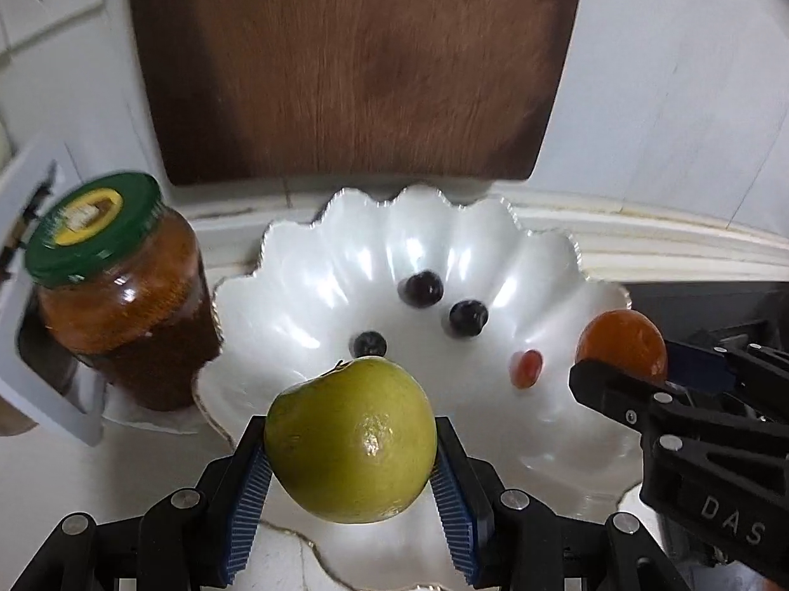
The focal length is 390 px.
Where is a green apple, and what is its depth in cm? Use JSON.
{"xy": [351, 440], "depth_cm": 8.7}
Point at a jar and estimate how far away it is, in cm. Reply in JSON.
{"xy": [112, 260], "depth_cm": 14.9}
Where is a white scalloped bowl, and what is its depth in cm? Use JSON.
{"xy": [327, 280], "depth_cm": 28.0}
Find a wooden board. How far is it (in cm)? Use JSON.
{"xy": [309, 33], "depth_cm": 17.3}
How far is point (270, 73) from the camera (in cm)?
19.1
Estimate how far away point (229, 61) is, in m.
0.181
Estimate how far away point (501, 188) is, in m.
0.309
